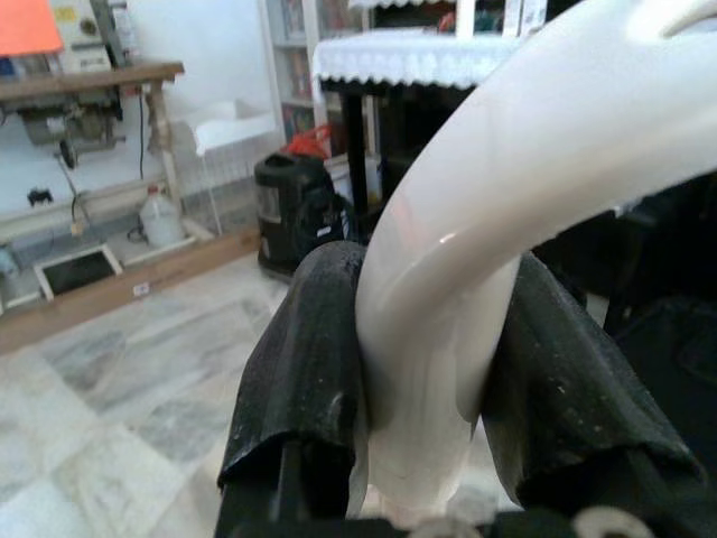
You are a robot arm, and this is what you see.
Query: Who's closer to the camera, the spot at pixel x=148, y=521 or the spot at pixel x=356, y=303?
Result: It's the spot at pixel x=356, y=303.
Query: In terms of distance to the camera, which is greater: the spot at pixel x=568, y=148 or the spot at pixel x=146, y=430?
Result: The spot at pixel x=146, y=430 is the more distant one.
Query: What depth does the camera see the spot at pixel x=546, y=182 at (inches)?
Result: Depth: 3.0 in.
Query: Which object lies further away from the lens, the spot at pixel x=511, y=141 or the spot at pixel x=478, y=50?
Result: It would be the spot at pixel x=478, y=50.
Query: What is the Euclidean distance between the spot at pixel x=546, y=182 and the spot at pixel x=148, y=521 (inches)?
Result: Close to 42.3 in.
